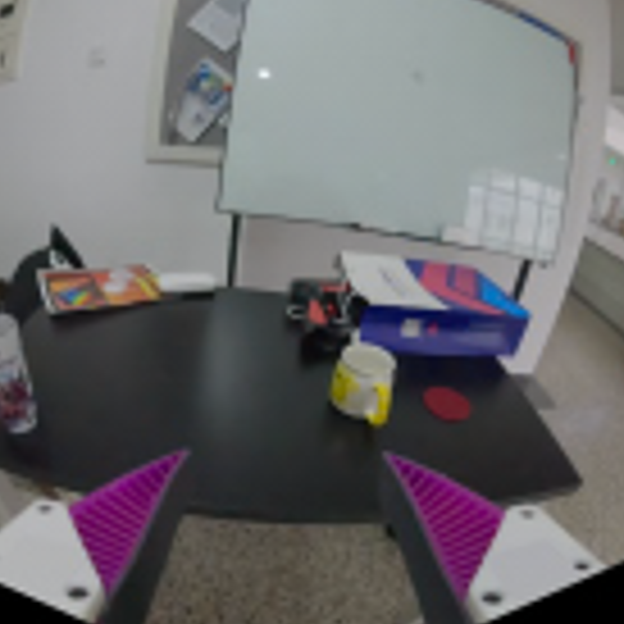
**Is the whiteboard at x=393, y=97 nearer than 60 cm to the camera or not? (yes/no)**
no

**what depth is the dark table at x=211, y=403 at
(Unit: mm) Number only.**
564

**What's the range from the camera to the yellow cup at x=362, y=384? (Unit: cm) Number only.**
56

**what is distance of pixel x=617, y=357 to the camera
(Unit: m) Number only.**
2.89

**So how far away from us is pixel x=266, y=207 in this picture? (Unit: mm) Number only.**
1144

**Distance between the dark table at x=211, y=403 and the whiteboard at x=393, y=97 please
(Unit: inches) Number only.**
39

